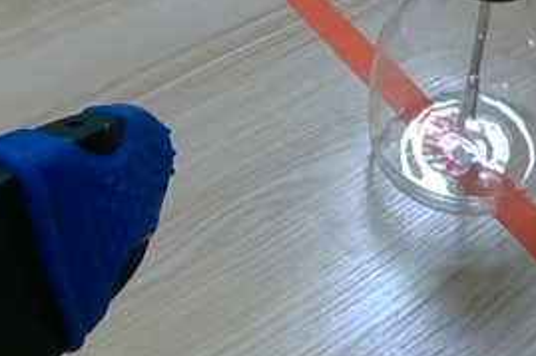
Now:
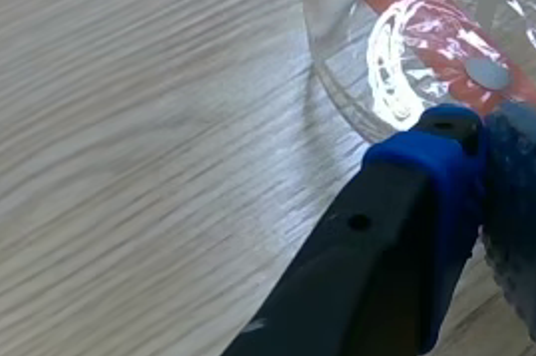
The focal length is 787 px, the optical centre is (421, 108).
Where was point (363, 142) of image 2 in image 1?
[399, 192]
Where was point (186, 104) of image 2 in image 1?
[307, 173]
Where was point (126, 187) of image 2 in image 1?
[279, 214]
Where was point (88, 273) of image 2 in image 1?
[263, 254]
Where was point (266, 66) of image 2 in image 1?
[348, 154]
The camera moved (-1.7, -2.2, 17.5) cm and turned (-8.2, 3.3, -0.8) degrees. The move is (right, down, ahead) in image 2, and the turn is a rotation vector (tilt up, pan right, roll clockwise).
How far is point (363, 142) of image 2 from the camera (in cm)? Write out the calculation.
Same point in image 1: (399, 192)
Lens distortion: small
With the camera's turn undone = (399, 192) rotated by (8.2, -3.3, 0.8) degrees = (353, 78)
Parallax in y = 78 − 142 = -64 px
Pixels from centre = 78 − 108 = -30 px
Depth = (focal length × move down − pixels from centre × move ahead) ÷ parallax = (787 × (-2.2) − (-30) × 17.5) ÷ (-64) = (-1731.4 − (-525)) ÷ (-64) = -1206.4 ÷ (-64) = 18.9 cm
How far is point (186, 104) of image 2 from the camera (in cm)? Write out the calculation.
Same point in image 1: (307, 173)
Lens distortion: small
With the camera's turn undone = (307, 173) rotated by (8.2, -3.3, 0.8) degrees = (260, 58)
Parallax in x = 260 − 186 = 74 px
Pixels from centre = 260 − 421 = -161 px
Depth = (focal length × move right − pixels from centre × move ahead) ÷ parallax = (787 × (-1.7) − (-161) × 17.5) ÷ 74 = (-1337.9 − (-2817.5)) ÷ 74 = 1479.6 ÷ 74 = 20.0 cm
